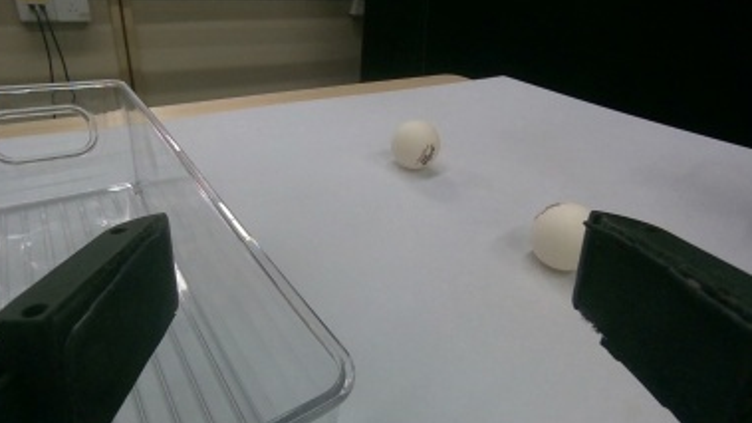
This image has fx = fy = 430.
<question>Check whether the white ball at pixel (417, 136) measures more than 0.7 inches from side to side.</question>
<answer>Yes</answer>
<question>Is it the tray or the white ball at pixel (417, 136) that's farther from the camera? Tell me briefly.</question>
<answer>That would be the white ball.</answer>
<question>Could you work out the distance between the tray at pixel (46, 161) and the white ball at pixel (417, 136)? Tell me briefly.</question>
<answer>~10.2 inches</answer>
